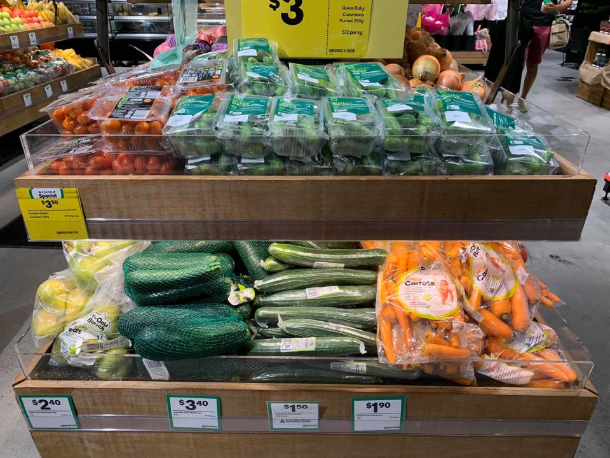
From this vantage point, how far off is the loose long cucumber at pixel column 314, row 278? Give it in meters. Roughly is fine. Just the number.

1.5

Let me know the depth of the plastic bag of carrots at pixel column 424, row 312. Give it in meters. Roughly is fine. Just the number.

1.3

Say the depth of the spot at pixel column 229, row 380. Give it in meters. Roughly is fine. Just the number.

1.4

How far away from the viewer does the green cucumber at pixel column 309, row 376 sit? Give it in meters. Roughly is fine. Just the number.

1.4

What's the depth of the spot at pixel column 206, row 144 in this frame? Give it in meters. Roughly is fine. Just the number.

1.2

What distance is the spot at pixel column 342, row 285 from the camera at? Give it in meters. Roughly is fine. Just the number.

1.6

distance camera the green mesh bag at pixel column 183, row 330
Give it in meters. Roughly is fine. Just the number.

1.3

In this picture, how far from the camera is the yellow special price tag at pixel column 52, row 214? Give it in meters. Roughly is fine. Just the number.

1.2

